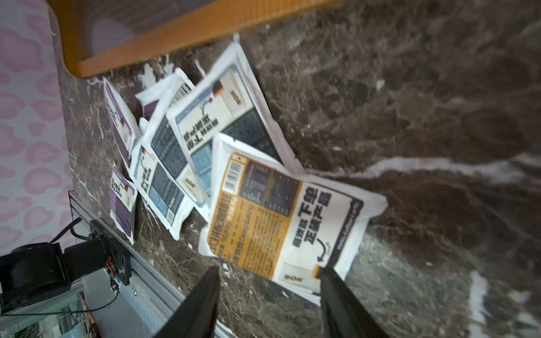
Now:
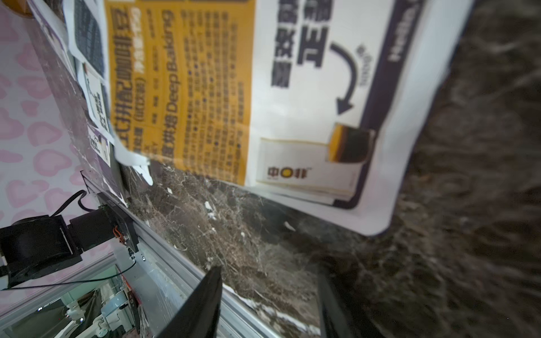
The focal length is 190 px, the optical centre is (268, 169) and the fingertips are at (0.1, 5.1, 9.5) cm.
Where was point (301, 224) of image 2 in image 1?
[292, 295]
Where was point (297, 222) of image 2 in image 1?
[290, 293]
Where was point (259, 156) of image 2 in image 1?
[281, 269]
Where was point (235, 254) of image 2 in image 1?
[241, 304]
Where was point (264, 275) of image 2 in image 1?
[261, 322]
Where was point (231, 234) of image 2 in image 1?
[240, 290]
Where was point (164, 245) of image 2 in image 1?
[164, 284]
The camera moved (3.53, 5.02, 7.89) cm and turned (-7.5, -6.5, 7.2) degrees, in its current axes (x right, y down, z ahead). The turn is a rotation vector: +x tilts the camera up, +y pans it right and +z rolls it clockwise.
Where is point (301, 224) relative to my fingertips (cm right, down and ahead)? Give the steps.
Match in image 1: (292, 295)
Lens distortion: small, but non-square pixels can throw off triangulation
Depth ≈ 9.5 cm
Right of the camera ≈ 1.7 cm
Down from the camera ≈ 2.6 cm
From the fingertips = (right, down, depth) − fingertips = (1.7, 2.6, 9.5) − (0.1, 5.1, 9.5) = (1.6, -2.5, 0.0) cm
If I closed now, would that point be between the fingertips? no
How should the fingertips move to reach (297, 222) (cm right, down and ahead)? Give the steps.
Match in image 1: (290, 293)
Lens distortion: small, but non-square pixels can throw off triangulation
Depth ≈ 9.6 cm
Right of the camera ≈ 1.4 cm
Down from the camera ≈ 2.5 cm
From the fingertips = (right, down, depth) − fingertips = (1.4, 2.5, 9.6) − (0.1, 5.1, 9.5) = (1.3, -2.6, 0.1) cm
If I closed now, would that point be between the fingertips? no
